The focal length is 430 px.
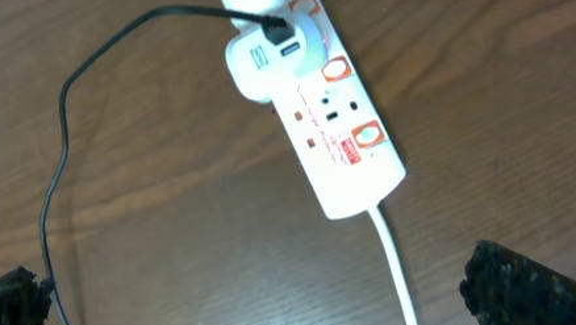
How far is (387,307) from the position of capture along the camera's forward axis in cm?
33.8

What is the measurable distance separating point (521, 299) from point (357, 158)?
23.2 cm

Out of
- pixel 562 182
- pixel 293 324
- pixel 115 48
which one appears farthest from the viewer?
pixel 115 48

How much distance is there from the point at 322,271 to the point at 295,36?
0.182 metres

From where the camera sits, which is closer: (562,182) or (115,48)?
(562,182)

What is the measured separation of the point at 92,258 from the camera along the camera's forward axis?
377 millimetres

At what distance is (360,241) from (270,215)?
0.240ft

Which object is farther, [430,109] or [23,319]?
[430,109]

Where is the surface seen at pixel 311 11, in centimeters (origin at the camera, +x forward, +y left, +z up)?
(32.3, -1.7, 11.5)

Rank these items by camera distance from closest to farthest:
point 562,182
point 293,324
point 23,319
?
point 23,319, point 562,182, point 293,324

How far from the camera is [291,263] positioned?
1.145ft

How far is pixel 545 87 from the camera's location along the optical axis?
0.322 metres

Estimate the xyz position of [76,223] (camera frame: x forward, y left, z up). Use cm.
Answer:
(37.9, 19.6, -5.7)

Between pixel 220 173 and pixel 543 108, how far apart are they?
244 mm

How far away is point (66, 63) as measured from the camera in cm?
38.0

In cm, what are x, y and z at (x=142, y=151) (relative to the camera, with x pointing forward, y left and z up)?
(36.9, 13.0, 0.9)

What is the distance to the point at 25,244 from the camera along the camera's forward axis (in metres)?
0.388

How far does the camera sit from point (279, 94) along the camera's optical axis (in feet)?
1.060

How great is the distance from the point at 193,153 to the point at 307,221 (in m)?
0.111

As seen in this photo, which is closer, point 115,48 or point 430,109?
point 430,109

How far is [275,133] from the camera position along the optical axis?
350 mm

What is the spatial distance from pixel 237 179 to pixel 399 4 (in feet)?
0.620

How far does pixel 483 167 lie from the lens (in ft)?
1.076
